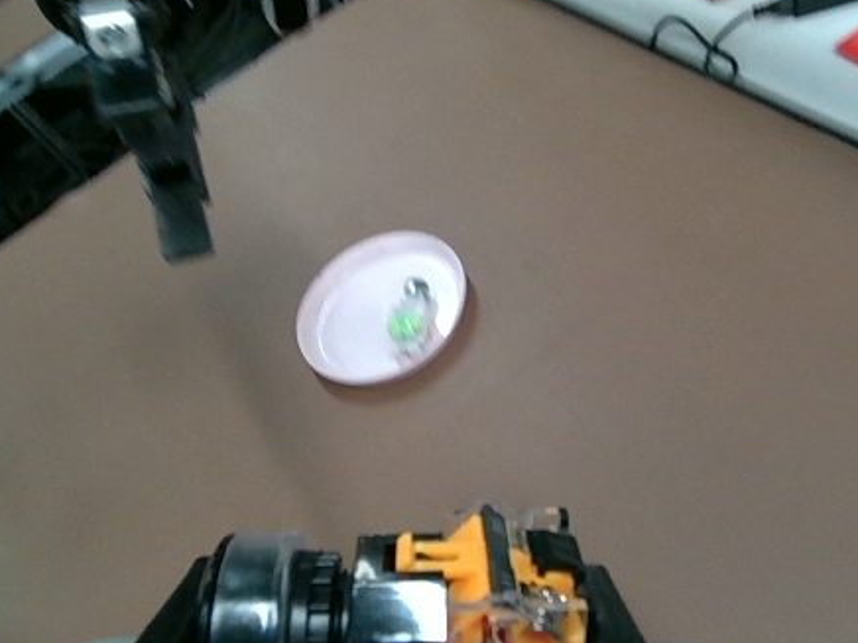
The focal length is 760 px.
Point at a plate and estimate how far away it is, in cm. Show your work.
Pixel: (347, 307)
Endpoints: (302, 349), (460, 270)
Span in the image = sqrt((460 - 302)^2 + (349 - 270)^2) = 177 px
True span ≈ 18.6 cm
Depth = focal length * true span / span in the image = 760 * 18.6 / 177 = 79.9 cm
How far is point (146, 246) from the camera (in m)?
1.04
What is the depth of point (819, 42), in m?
0.83
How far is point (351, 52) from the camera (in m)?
1.17
